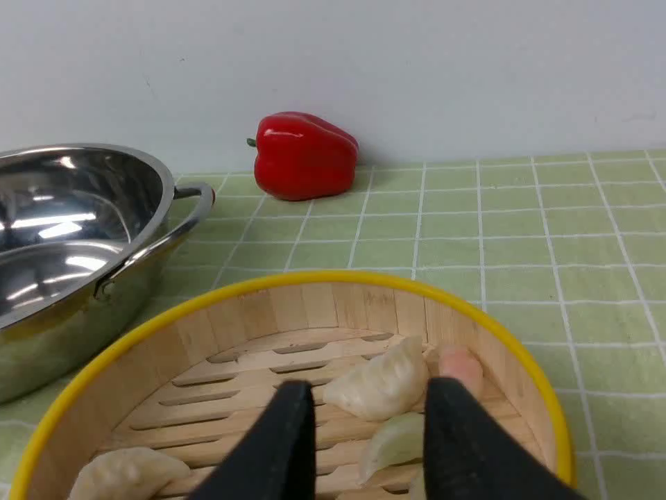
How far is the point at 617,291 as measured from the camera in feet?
1.131

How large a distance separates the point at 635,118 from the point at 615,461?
0.420 meters

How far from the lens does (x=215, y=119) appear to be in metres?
0.525

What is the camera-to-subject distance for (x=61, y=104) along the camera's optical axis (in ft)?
1.768

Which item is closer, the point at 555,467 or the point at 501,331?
the point at 555,467

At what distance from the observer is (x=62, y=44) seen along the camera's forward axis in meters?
0.506

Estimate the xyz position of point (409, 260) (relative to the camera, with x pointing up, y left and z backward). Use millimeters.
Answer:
(-6, -48, -393)

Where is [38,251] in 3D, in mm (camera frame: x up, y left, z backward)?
(-1, 214, -460)

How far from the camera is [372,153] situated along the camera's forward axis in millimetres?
522

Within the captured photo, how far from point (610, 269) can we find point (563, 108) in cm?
16.4

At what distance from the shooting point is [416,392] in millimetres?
282

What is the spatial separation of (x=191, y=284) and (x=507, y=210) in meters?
0.217

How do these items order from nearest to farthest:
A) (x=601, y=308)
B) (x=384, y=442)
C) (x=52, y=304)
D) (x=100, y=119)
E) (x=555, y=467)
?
(x=555, y=467)
(x=384, y=442)
(x=52, y=304)
(x=601, y=308)
(x=100, y=119)

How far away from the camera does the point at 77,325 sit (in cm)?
32.1

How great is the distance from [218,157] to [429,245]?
228mm

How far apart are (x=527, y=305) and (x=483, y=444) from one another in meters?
0.271

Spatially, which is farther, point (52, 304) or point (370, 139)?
point (370, 139)

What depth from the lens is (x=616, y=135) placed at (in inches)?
19.00

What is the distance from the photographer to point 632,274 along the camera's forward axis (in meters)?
0.355

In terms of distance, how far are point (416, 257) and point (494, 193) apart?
0.097 meters

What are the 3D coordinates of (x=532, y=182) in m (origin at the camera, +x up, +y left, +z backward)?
(0.049, -0.146, -0.461)

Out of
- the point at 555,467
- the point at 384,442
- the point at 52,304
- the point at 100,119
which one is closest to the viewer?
the point at 555,467

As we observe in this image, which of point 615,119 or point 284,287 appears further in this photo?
point 615,119
